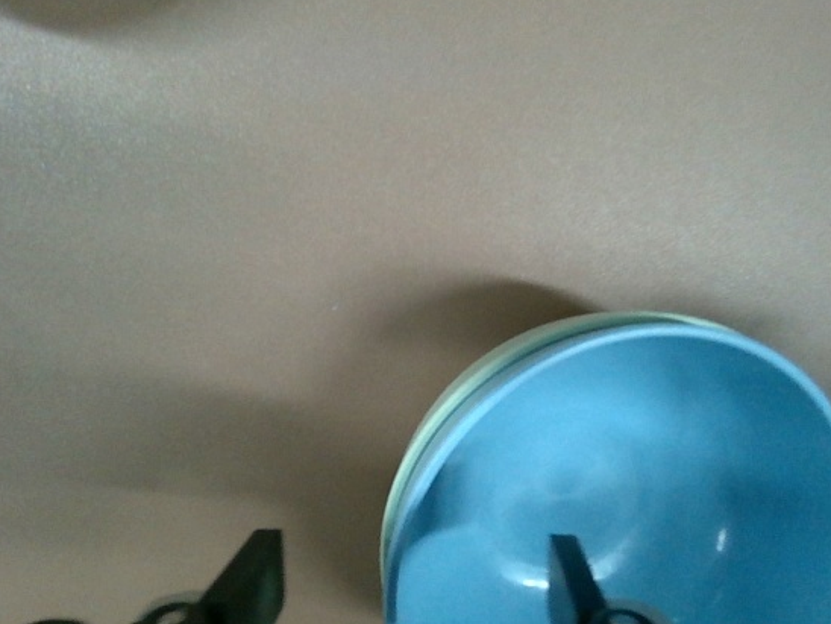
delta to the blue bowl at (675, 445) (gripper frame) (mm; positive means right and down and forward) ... 83, -30, 30
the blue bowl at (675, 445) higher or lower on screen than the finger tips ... higher
